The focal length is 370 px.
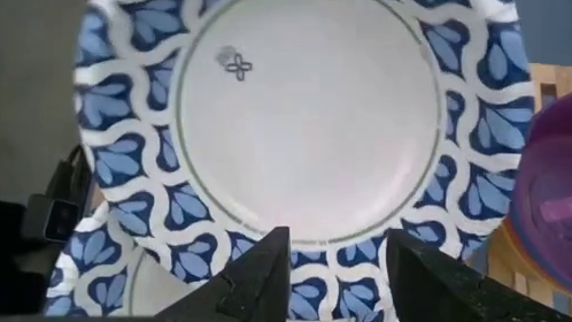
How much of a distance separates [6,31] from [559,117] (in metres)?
1.898

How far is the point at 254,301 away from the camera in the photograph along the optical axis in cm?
6.3

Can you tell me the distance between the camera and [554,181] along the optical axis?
8.62 inches

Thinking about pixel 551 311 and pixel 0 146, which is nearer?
pixel 551 311

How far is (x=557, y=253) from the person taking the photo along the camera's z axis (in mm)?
205

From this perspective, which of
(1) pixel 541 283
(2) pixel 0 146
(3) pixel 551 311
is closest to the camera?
(3) pixel 551 311

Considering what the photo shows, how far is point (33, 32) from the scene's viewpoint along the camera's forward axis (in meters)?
1.533

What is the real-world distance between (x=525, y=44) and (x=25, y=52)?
1.704 m

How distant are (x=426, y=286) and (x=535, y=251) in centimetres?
14.9

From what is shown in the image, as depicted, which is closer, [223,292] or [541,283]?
[223,292]

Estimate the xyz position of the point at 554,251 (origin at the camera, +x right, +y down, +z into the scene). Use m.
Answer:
(0.159, 0.053, 0.206)

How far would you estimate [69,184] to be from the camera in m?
0.438

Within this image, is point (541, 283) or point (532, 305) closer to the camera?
point (532, 305)

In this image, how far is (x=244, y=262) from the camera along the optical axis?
80mm

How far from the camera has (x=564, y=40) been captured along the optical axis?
1.510ft

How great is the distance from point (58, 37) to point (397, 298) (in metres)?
1.778

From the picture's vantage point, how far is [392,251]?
93 millimetres

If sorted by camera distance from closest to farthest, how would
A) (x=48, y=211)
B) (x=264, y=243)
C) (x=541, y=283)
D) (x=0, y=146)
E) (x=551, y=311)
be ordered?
(x=551, y=311) → (x=264, y=243) → (x=541, y=283) → (x=48, y=211) → (x=0, y=146)

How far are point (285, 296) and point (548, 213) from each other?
202 millimetres

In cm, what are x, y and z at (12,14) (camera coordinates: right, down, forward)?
(-109.1, -58.2, 156.2)

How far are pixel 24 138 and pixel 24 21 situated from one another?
498 mm

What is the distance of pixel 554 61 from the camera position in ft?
1.486

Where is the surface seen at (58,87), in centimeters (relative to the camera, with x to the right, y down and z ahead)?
(-86.1, -27.4, 146.0)
